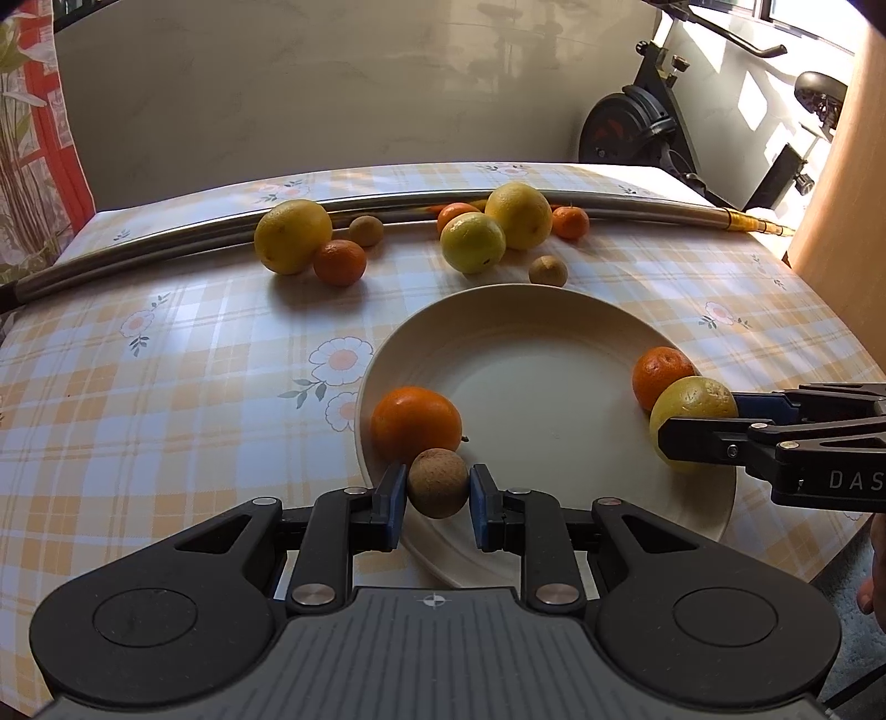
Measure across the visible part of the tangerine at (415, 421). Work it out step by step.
Real size ≈ 3.9 cm
Edges: (371, 436), (456, 409)
Apparent size = √((456 − 371)² + (436 − 409)²) = 89 px
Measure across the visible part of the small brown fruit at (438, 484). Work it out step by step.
Real size ≈ 2.5 cm
Edges: (438, 448), (438, 518)
Apparent size = 518 − 448 = 70 px
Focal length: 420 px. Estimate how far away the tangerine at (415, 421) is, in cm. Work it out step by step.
Distance = focal length × real size / apparent size = 420 × 3.9 / 89 = 18.4 cm
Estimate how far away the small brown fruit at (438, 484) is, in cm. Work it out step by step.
Distance = focal length × real size / apparent size = 420 × 2.5 / 70 = 15.0 cm
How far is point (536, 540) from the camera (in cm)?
7.9
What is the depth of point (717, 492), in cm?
16.5
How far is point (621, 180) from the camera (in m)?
0.498
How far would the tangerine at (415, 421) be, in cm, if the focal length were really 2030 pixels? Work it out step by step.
Distance = focal length × real size / apparent size = 2030 × 3.9 / 89 = 89.0 cm
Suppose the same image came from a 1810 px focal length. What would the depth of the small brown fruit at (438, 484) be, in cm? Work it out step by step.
Distance = focal length × real size / apparent size = 1810 × 2.5 / 70 = 64.6 cm
